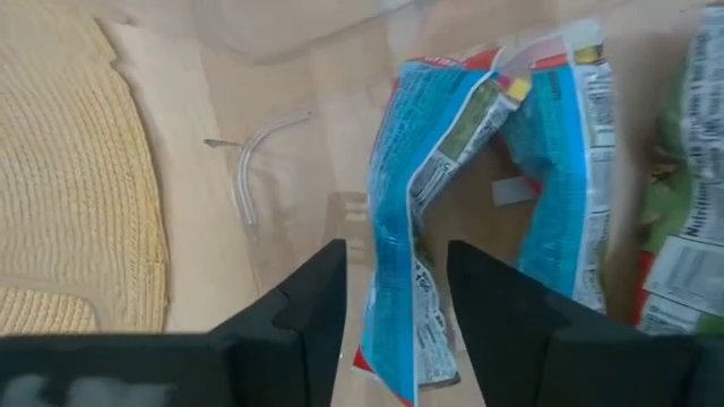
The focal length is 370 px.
how far away is the surface at (622, 227) from the camera in this shot
Reply in plain English. Depth: 12.9 centimeters.
Judging from the image, how far is the surface at (37, 249) from the surface at (558, 219)? Reply in plain English. Roughly 23.9 centimeters.
Which has more distance from the camera: the surface at (360, 299) or the surface at (535, 250)? Reply in plain English. I think the surface at (360, 299).
farther from camera: the surface at (37, 249) or the surface at (522, 323)? Reply in plain English. The farther one is the surface at (37, 249).
How far is the surface at (470, 381) from where the picture was taken? Reply in plain English. Roughly 14.4 centimeters from the viewpoint.
Range to the surface at (558, 219)? Reply in plain English. Depth: 10.6 centimeters.
